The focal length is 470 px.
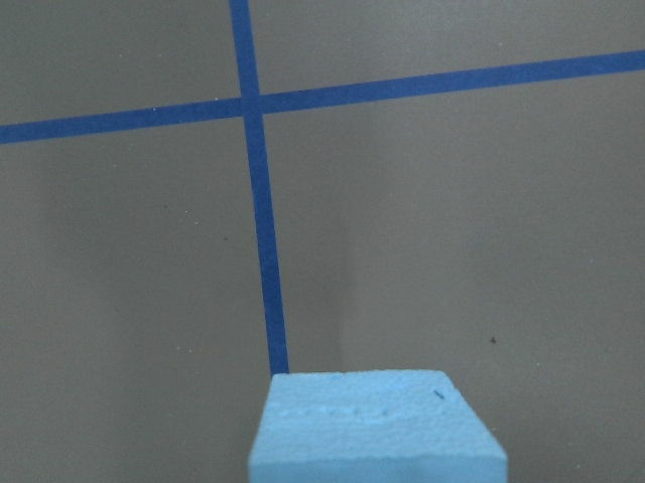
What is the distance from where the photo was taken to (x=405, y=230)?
0.802 feet

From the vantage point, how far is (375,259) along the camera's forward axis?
0.806 feet

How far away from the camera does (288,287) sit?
0.248 metres

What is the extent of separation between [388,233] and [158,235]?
123 mm

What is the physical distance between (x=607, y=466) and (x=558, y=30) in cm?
22.9

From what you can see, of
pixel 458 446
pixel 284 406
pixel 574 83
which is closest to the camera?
pixel 458 446

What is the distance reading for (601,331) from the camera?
9.50 inches

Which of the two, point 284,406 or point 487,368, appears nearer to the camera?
point 284,406

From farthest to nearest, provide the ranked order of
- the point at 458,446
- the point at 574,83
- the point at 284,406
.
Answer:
the point at 574,83, the point at 284,406, the point at 458,446

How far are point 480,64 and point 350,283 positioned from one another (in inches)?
5.20

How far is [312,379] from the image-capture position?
0.141 metres

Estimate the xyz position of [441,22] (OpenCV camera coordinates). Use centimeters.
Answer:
(6.2, -11.3, 24.0)

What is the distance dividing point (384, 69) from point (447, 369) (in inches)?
6.34

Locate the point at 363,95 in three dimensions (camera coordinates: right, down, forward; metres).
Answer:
(0.021, -0.076, 0.243)

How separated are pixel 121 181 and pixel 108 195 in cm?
1.1

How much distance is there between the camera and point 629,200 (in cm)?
23.9

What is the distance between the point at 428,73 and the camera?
0.792 ft

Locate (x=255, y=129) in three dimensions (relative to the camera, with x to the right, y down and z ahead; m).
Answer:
(-0.036, -0.059, 0.246)

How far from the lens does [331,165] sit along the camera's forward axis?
0.245 meters

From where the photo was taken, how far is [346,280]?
0.247 metres

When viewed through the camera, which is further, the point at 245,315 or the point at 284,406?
the point at 245,315

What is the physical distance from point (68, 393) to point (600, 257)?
0.966 ft
